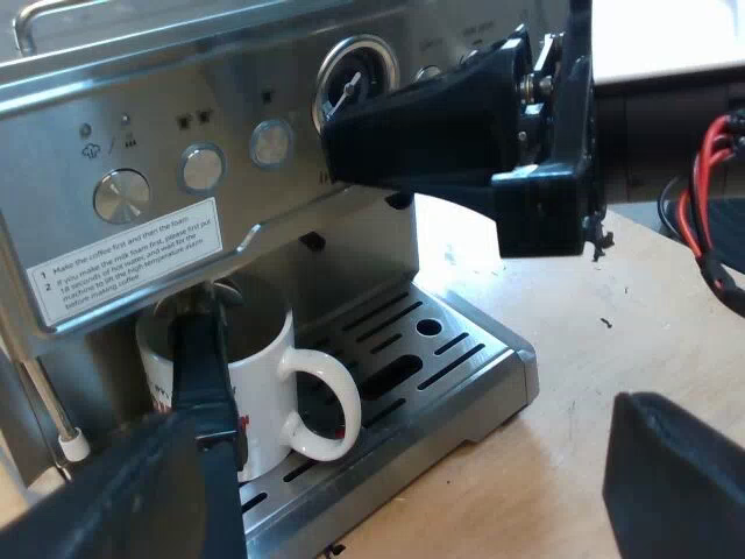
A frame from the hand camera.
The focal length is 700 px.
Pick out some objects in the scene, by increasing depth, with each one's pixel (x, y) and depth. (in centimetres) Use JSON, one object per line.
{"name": "silver espresso machine", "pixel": [150, 153], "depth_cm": 23.3}
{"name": "white mug", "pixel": [263, 356], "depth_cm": 35.5}

